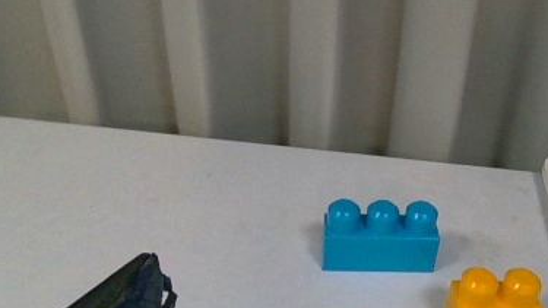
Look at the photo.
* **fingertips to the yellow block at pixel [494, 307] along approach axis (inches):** 9
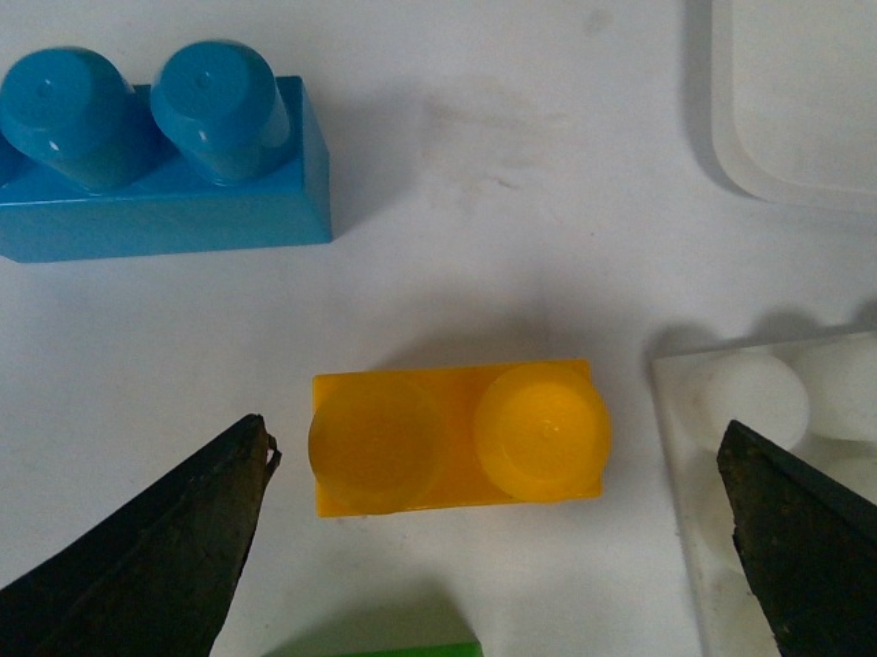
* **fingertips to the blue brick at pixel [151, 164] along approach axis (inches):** 2
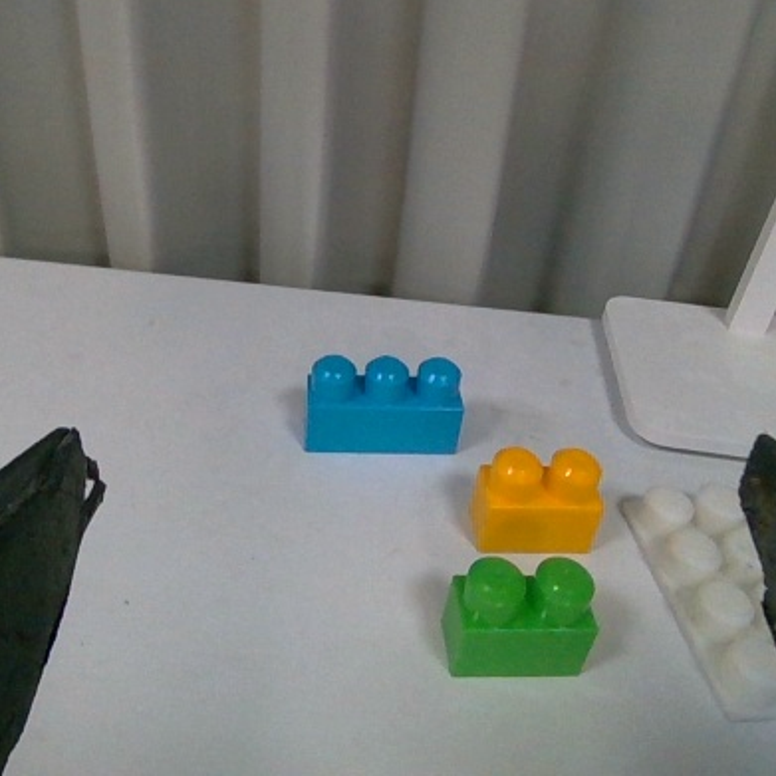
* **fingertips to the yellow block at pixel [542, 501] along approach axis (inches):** 9
